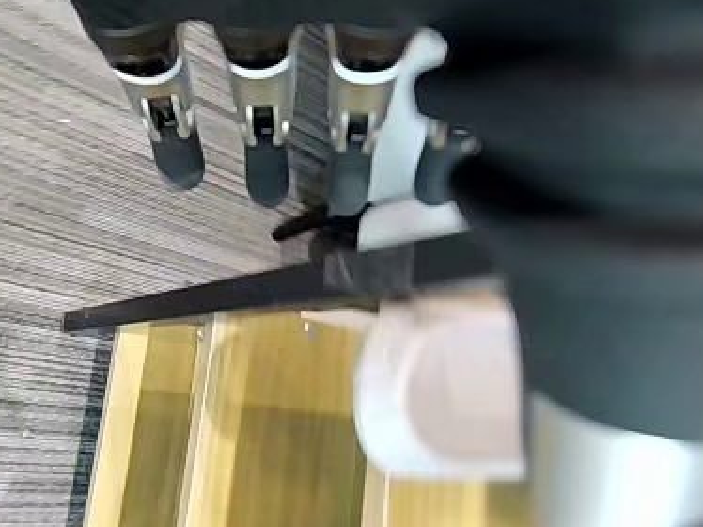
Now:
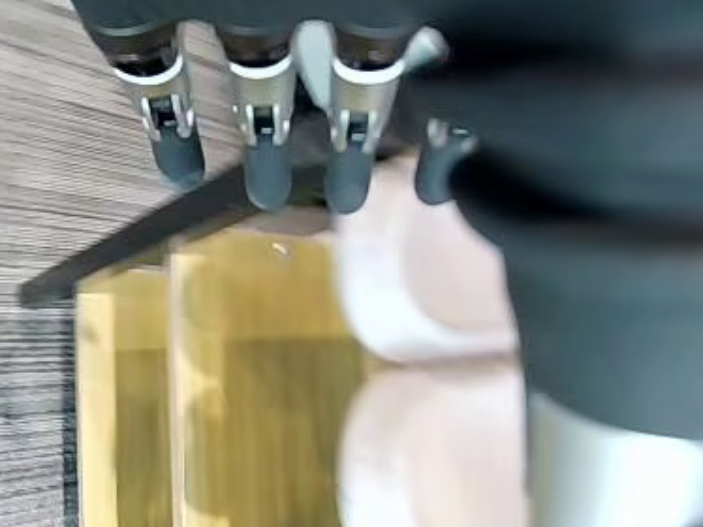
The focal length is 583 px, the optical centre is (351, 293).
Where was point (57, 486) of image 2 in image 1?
[63, 504]
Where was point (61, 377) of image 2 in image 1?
[86, 402]
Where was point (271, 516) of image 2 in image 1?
out of view
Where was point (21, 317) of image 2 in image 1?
[61, 341]
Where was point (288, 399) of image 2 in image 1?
[291, 464]
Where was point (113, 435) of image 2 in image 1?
[125, 465]
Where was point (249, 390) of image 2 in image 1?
[257, 451]
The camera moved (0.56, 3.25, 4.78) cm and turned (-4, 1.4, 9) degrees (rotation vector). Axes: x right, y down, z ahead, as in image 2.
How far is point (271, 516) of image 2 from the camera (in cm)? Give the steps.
Match in image 1: out of view, so can't triangulate
Depth ~ 39.4 cm
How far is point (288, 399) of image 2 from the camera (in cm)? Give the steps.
Match in image 1: (291, 464)
Lens distortion: small
Corrected for the turn = (291, 464) rotated by (4, -1.4, -9) degrees = (302, 429)
Shift in y = 429 - 399 = 30 px
Pixels from centre = 429 - 293 = 136 px
Depth = (focal length * move down - pixels from centre * move ahead) / shift = (583 * 3.25 - 136 * 4.78) / 30 = (1894.75 - 650.08) / 30 = 1244.67 / 30 = 41.5 cm
